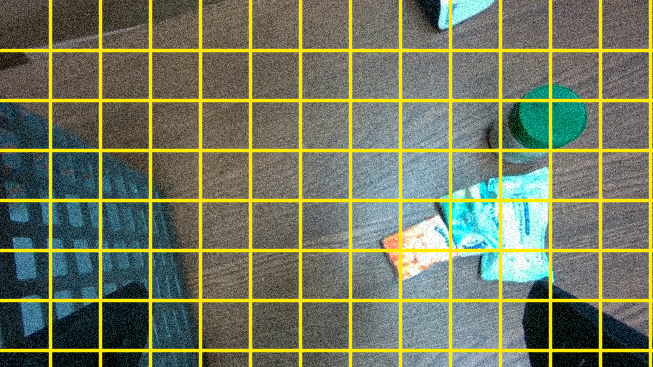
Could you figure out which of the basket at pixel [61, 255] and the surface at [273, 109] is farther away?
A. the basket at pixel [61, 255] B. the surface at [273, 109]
B. the surface at [273, 109]
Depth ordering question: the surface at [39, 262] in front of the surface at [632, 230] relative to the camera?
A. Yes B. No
A. Yes
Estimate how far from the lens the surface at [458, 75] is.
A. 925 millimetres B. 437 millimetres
B. 437 millimetres
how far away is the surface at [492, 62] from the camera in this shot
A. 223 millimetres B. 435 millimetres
B. 435 millimetres
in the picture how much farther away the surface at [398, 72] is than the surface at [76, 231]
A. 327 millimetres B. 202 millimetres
B. 202 millimetres
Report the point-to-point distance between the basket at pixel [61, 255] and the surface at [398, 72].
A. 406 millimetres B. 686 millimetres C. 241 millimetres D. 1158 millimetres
A. 406 millimetres
